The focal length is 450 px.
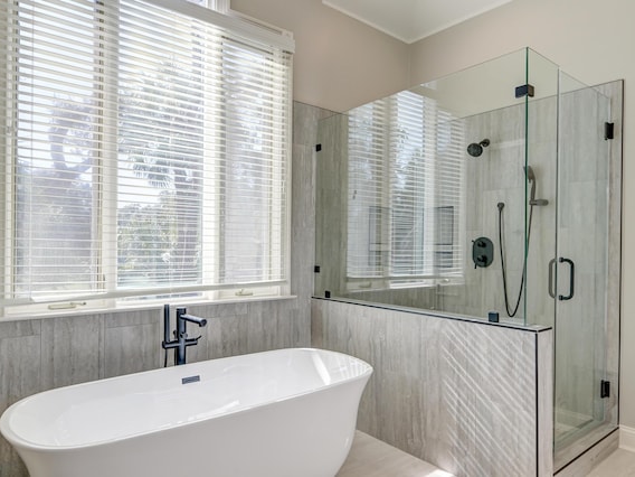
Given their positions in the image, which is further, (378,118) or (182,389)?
(378,118)

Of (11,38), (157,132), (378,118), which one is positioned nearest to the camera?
(11,38)

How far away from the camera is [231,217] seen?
2828 mm

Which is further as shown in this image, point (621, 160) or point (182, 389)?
point (621, 160)

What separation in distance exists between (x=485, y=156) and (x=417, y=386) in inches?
54.6

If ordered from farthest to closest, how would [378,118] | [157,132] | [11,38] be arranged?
1. [378,118]
2. [157,132]
3. [11,38]

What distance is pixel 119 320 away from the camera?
7.77 ft

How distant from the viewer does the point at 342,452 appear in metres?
2.24

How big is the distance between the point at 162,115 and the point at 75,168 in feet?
1.86

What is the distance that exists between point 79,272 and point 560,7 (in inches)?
133

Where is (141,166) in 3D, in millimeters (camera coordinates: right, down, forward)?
(-978, -400, 2458)

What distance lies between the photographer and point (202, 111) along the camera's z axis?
2699 mm

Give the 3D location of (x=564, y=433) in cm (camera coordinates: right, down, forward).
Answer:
(129, 102, 238)

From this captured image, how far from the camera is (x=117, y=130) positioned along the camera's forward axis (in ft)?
7.77

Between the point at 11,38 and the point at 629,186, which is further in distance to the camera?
the point at 629,186

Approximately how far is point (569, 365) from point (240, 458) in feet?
6.18

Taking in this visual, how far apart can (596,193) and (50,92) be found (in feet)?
10.2

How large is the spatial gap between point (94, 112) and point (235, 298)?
1.34 m

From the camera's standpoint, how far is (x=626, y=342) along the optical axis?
2.76 metres

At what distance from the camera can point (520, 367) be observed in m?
2.16

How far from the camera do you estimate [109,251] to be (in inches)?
92.2

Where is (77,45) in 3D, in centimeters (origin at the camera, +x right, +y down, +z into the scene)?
(-121, -97, 222)

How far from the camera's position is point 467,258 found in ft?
8.67
